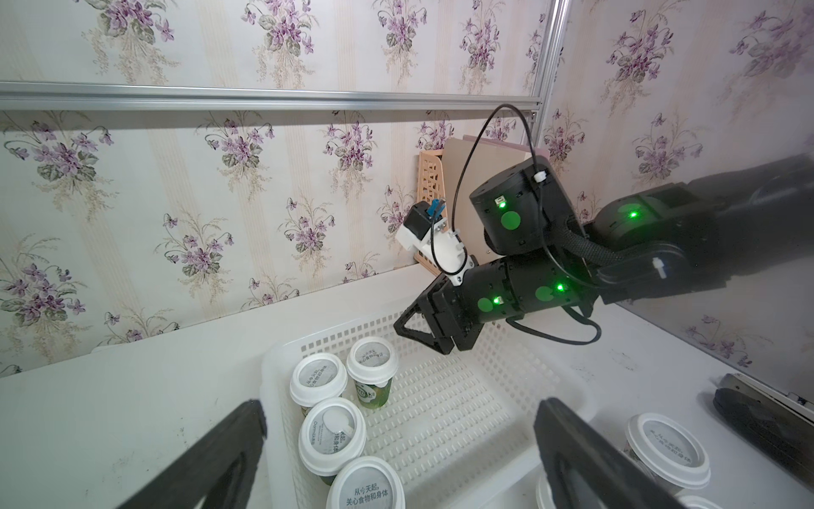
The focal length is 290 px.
Prompt: would 11 centimeters of forward travel leave the gripper short of the white basket @ (450,430)
Response: Yes

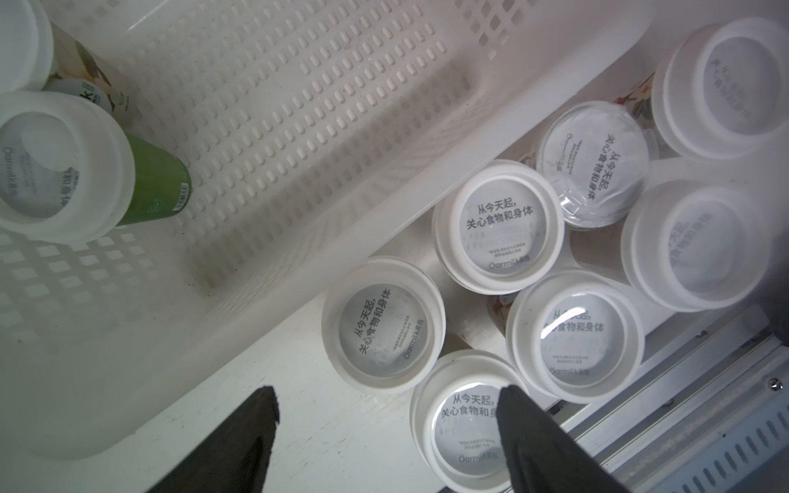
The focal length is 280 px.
Prompt: would 2.7 centimeters of forward travel leave the gripper short of the yogurt cup @ (384,317)
Response: Yes

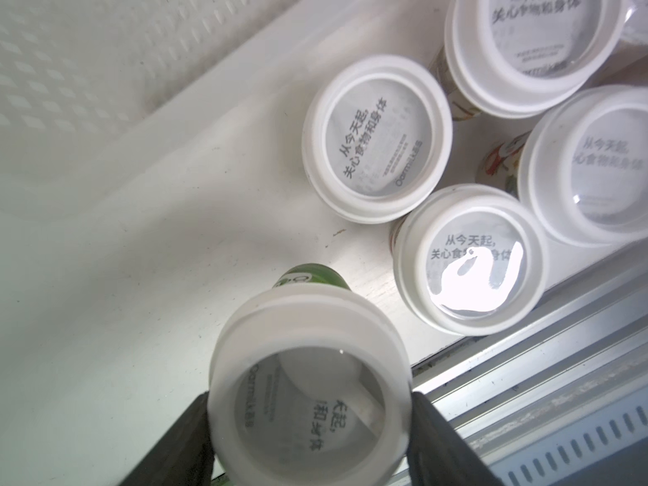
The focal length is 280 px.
Prompt: would 10 centimeters of forward travel leave the gripper short of the yogurt cup @ (378,122)
Response: No

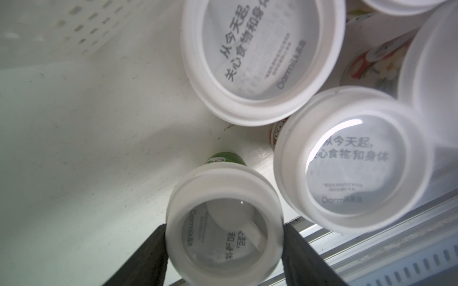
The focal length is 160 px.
Prompt: would 3 centimeters of forward travel leave the gripper short of the yogurt cup @ (353,154)
Response: No

